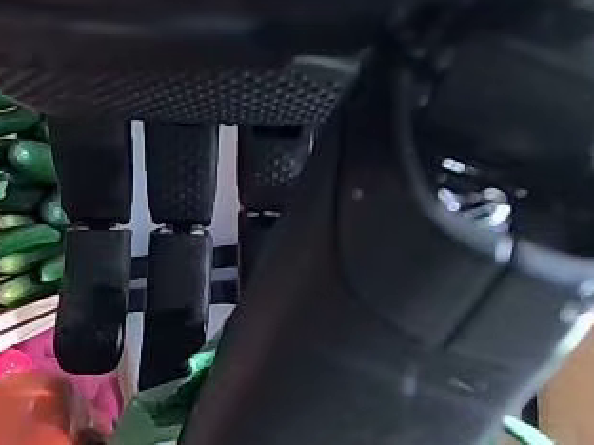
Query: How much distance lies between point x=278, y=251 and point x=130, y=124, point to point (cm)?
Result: 8.6 cm or so.
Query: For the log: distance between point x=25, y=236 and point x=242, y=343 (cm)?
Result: About 67.1 cm, straight-line.
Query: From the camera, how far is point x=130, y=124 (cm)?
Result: Close to 14.1 cm.
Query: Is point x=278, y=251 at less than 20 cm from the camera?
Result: Yes
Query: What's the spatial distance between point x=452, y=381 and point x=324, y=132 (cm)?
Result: That's roughly 3.1 cm.
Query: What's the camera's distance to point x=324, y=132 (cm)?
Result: Approximately 6.5 cm.
